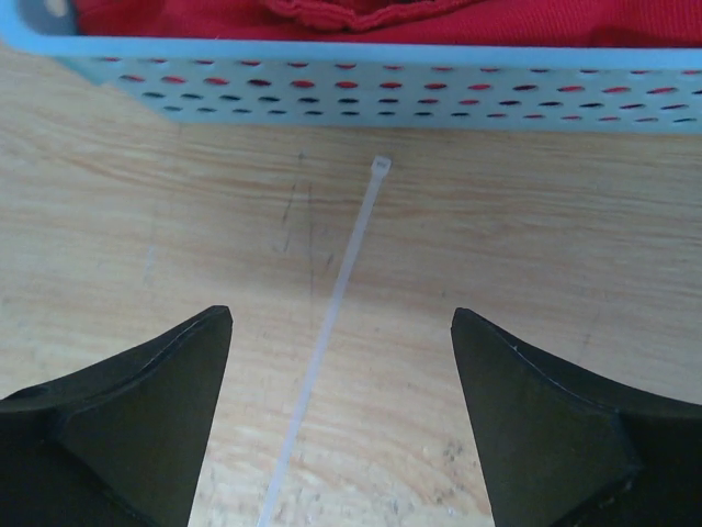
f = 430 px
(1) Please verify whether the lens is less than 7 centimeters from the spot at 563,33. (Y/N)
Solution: N.
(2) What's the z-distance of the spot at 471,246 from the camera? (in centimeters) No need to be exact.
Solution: The camera is 20 centimeters from the spot at 471,246.
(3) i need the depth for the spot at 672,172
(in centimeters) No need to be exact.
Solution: Around 19 centimeters.
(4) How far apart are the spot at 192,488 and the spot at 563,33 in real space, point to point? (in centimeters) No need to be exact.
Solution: The distance is about 16 centimeters.
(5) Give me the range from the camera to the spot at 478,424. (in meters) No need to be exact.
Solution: 0.12 meters or so.
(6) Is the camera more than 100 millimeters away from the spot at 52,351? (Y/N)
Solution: Y.
